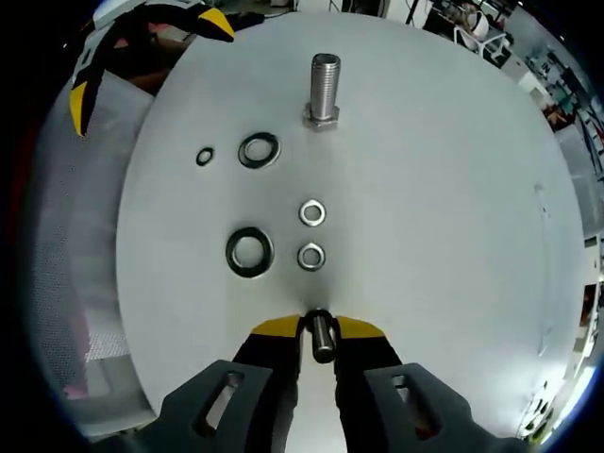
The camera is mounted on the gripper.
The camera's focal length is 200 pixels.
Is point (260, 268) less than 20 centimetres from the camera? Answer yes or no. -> yes
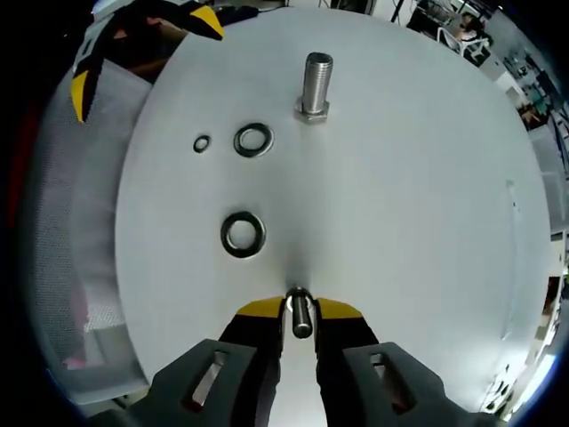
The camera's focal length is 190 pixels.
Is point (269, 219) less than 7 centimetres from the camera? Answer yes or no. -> no
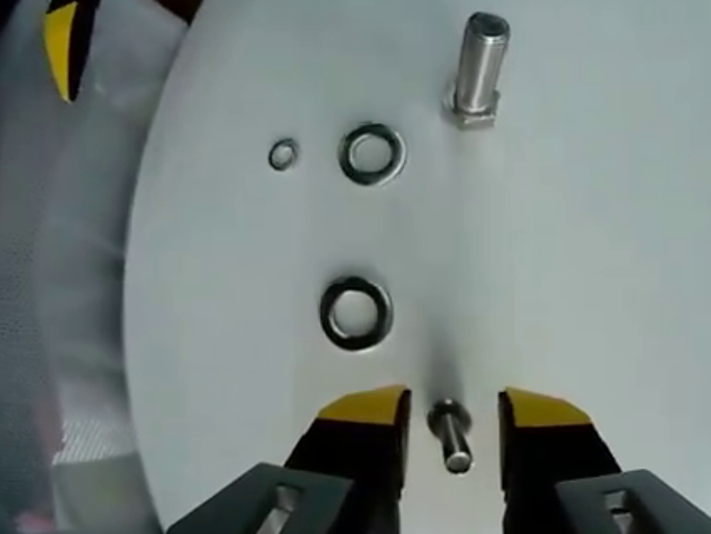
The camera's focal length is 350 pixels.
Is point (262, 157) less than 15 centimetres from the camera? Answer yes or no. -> no
